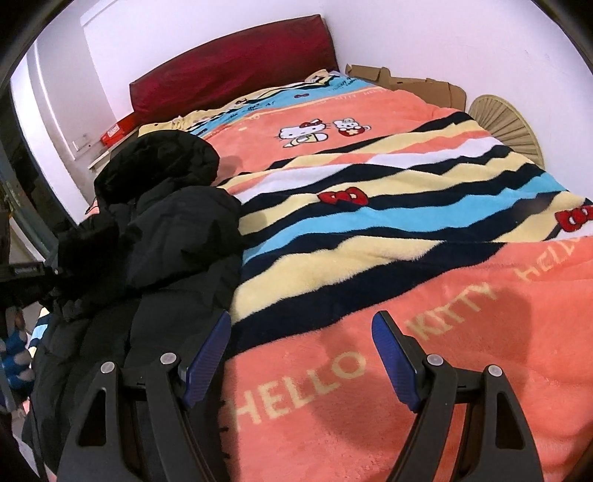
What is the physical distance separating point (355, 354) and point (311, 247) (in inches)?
4.57

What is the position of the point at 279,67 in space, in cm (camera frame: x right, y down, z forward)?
(-15.1, -121.5, 112.9)

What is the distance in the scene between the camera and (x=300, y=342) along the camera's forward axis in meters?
0.171

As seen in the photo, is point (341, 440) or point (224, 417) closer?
point (341, 440)

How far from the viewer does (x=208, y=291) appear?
206mm

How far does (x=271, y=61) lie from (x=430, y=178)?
144.1 cm

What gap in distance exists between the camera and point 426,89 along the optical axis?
1.752ft

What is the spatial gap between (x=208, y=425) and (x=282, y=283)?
0.140 meters

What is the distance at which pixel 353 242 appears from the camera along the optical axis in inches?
8.50

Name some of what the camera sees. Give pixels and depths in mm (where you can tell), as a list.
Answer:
- jacket (166, 237): 238 mm
- beige fan (507, 126)
- blanket (370, 259): 206 mm
- red box (119, 129)
- dark red headboard (238, 63): 1059 mm

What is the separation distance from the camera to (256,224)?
345mm

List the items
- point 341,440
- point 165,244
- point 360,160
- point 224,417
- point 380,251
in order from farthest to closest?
point 360,160 → point 165,244 → point 380,251 → point 224,417 → point 341,440

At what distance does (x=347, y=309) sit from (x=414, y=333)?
6.2 centimetres

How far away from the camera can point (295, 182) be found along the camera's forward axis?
378 millimetres

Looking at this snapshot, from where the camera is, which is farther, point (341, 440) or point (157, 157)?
point (157, 157)

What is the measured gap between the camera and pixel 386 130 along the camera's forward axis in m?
0.471

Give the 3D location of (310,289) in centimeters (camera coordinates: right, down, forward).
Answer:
(0.8, 3.2, 20.3)

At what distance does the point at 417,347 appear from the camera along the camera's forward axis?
76 millimetres
